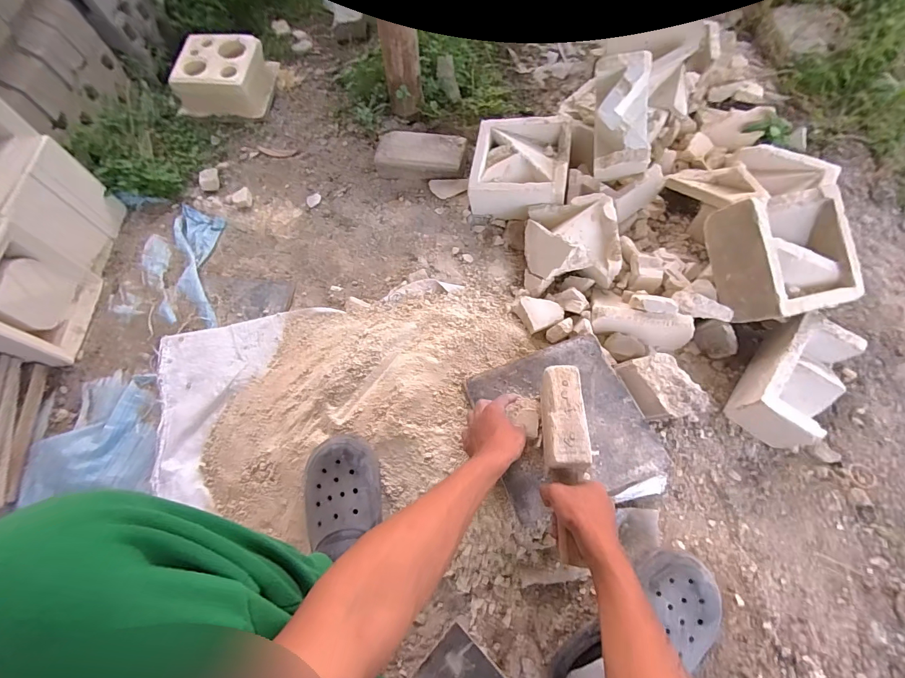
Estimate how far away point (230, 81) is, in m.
1.073
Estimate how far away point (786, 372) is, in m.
0.604
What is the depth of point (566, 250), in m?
0.729
